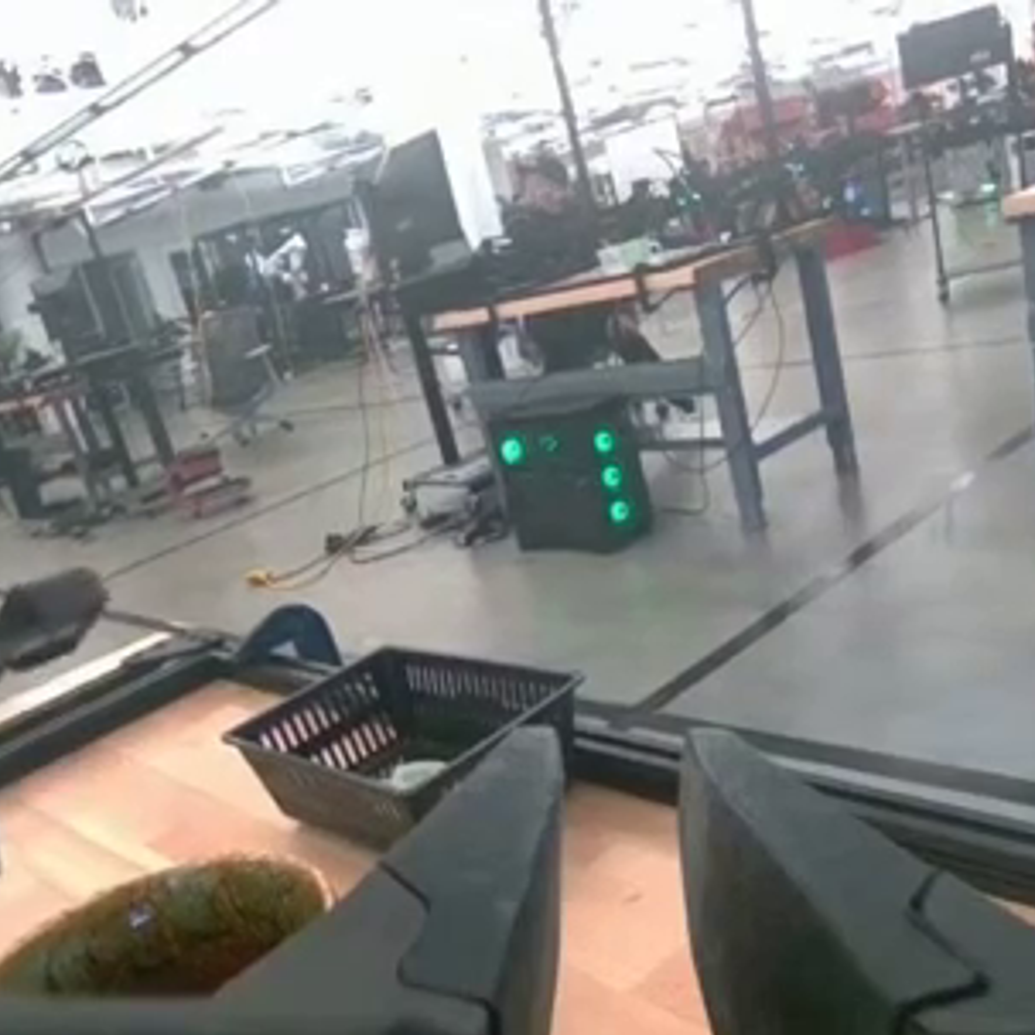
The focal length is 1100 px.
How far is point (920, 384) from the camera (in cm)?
422.8
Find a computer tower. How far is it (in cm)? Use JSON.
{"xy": [561, 449], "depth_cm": 384.2}
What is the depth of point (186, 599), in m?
4.265
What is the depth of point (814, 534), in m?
3.468
